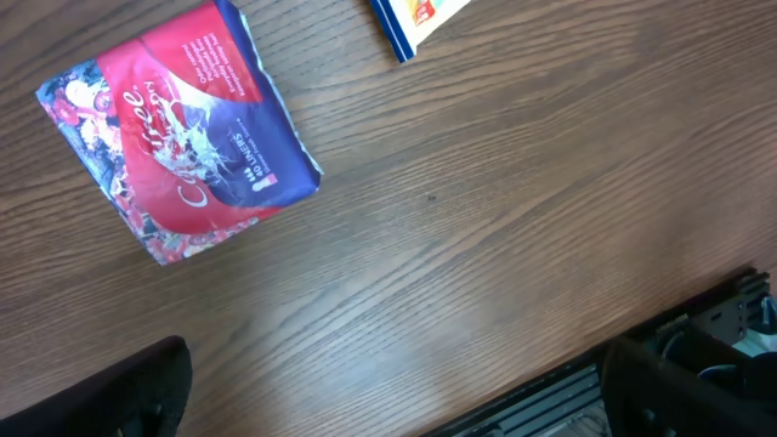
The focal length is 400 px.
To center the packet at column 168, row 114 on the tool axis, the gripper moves 13.0 centimeters left and 2.6 centimeters up.
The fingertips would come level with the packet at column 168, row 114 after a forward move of 16.3 centimeters.
